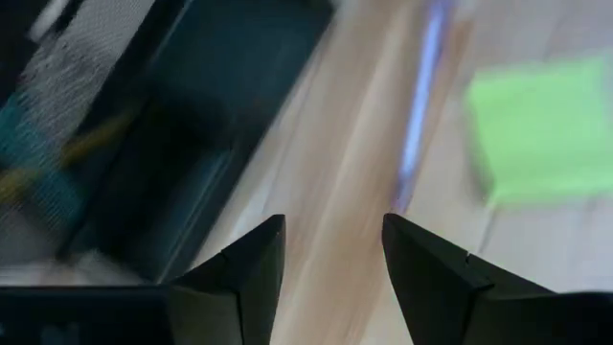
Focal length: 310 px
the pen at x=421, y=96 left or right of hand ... right
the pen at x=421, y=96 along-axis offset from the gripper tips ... 8.9 cm
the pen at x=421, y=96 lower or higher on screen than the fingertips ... higher
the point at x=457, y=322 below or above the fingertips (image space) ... below
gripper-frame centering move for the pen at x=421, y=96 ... 5.5 cm right, then 3.7 cm up
